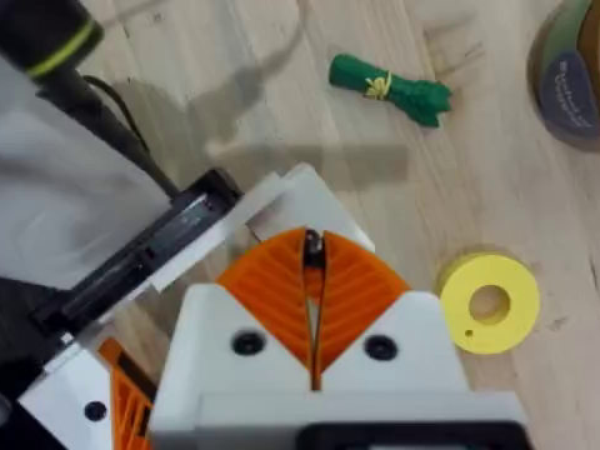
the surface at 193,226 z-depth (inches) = 7.5
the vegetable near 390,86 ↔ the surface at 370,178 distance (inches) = 3.0
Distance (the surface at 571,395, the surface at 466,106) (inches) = 11.3
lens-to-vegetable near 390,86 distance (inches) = 14.1
